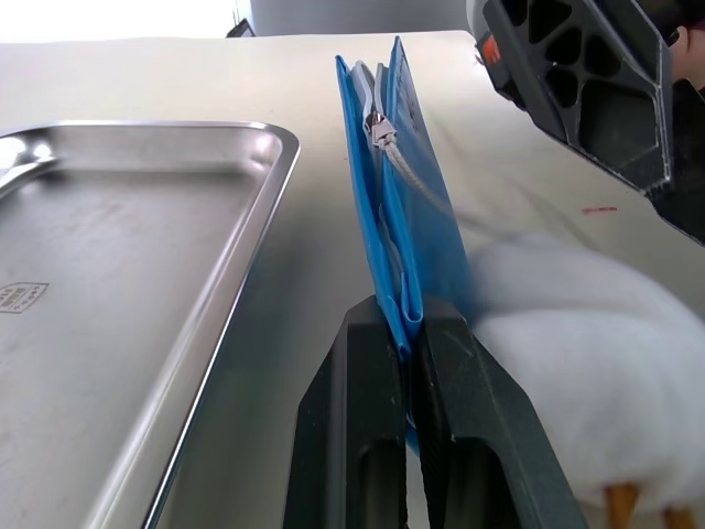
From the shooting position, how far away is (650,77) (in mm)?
88

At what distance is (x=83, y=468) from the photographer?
0.444 ft

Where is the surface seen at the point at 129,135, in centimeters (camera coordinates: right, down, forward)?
(-14.8, -8.5, 28.3)

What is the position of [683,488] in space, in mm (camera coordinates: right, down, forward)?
(85, 58, 111)

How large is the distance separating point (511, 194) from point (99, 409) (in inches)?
8.90

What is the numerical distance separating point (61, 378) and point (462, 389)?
0.17 meters

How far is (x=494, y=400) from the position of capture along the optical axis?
0.06m

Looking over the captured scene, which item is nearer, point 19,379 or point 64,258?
point 19,379

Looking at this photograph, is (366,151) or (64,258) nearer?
(366,151)

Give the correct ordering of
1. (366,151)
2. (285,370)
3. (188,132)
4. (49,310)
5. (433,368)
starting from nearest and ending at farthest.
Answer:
(433,368)
(366,151)
(285,370)
(49,310)
(188,132)

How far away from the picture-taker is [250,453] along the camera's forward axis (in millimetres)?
131

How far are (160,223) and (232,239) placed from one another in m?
0.05

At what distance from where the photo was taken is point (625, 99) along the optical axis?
0.10 m

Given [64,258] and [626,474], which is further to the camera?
[64,258]

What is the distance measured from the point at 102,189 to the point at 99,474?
0.686 ft

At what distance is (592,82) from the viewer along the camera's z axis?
101 millimetres

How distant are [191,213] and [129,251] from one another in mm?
41

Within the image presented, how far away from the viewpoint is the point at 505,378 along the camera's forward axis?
67 mm

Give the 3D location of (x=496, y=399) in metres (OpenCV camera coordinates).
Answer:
(0.021, 0.020, 0.064)

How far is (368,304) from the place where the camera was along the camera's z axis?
0.267ft

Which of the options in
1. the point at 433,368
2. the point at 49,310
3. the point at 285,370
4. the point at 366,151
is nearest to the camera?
the point at 433,368

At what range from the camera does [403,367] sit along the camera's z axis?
2.94 inches
